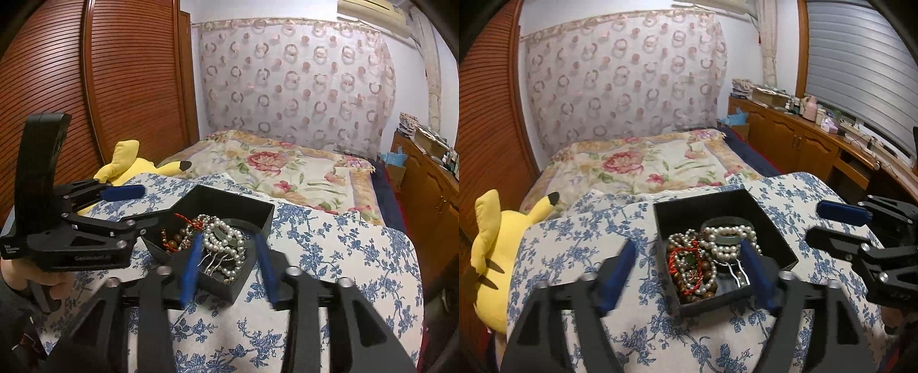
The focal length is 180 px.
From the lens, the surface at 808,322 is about 13.3 cm away.
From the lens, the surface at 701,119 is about 203.5 cm away.
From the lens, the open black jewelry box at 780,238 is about 17.5 cm away.
